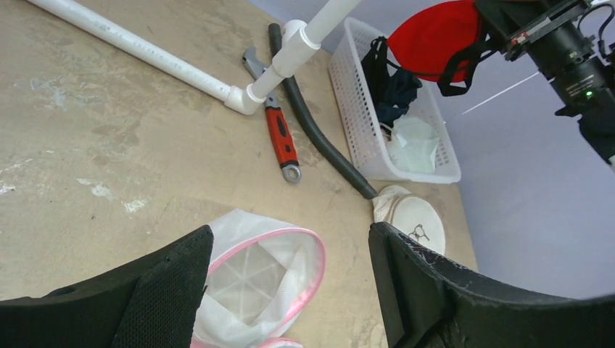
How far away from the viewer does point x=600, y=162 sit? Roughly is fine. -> 0.66 m.
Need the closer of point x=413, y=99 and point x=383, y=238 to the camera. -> Point x=383, y=238.
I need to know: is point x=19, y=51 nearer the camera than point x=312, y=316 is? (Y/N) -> Y.
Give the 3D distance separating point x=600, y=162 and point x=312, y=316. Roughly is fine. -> 0.70 m.
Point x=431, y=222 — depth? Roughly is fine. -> 0.64 m.
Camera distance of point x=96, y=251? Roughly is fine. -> 0.31 m.
